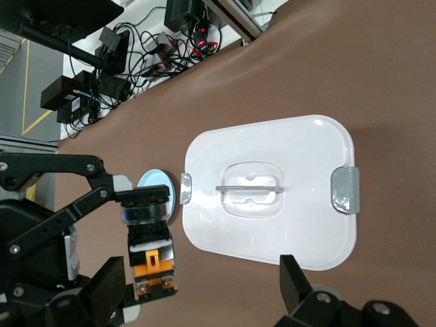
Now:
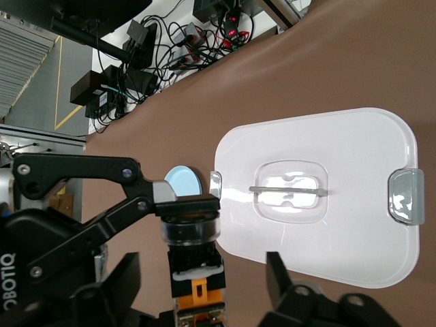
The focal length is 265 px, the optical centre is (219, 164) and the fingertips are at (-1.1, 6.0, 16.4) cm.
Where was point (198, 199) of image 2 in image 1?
[151, 188]
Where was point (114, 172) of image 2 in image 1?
[79, 167]
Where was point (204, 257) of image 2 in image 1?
[157, 234]
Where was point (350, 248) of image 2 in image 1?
[302, 237]
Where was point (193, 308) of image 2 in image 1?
[148, 275]
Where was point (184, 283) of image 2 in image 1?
[140, 254]
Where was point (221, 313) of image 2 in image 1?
[172, 279]
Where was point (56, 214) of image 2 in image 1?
[30, 203]
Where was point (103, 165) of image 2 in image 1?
[70, 161]
